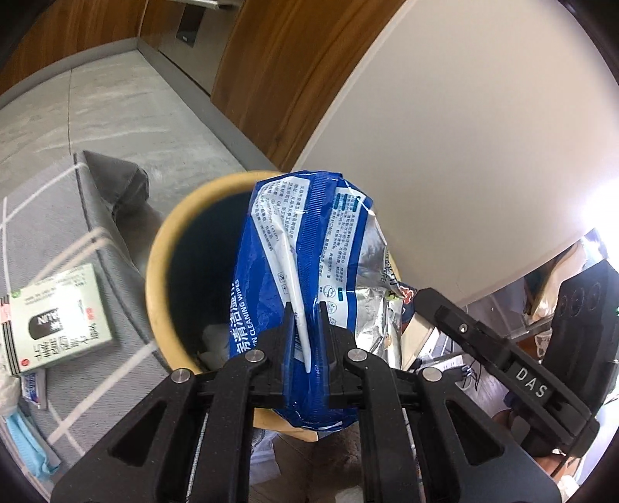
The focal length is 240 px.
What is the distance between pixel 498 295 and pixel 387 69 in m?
1.111

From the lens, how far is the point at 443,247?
0.819 feet

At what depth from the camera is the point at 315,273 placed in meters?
0.122

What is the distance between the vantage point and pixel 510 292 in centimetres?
80.8

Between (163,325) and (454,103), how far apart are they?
315 millimetres

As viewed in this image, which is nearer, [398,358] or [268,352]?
[268,352]

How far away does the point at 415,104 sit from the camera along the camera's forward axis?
0.192 m

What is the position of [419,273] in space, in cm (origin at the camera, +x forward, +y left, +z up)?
(28.8, -14.8, -2.6)

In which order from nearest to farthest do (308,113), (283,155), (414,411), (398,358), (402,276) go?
1. (414,411)
2. (398,358)
3. (402,276)
4. (308,113)
5. (283,155)

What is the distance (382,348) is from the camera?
0.121 m

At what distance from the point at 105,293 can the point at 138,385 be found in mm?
83

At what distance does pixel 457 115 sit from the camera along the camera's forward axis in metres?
0.170

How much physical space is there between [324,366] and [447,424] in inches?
1.80

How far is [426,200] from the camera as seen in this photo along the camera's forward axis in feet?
0.785

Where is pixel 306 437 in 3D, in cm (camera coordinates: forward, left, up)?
(14.7, 0.0, -14.5)

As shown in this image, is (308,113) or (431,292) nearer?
(431,292)

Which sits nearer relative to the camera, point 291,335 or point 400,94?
point 291,335

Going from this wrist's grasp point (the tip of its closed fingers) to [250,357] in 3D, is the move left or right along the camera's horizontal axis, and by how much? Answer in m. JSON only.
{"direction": "left", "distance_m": 0.019}

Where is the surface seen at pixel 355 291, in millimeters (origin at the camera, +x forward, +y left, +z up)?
(132, -28, -21)

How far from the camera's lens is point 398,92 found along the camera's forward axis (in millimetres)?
195

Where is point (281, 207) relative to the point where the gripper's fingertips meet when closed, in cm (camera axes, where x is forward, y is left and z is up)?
(0.2, 1.4, 6.1)

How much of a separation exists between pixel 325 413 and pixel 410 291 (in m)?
0.090

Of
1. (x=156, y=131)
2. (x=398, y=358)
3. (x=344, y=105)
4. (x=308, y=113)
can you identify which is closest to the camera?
(x=398, y=358)

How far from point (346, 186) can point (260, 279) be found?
7.2 cm

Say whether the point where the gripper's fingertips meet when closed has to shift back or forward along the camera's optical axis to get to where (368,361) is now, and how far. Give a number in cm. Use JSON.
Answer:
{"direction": "back", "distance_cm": 5.6}

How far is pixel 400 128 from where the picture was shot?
0.710 ft

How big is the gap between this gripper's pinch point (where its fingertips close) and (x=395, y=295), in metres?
0.056
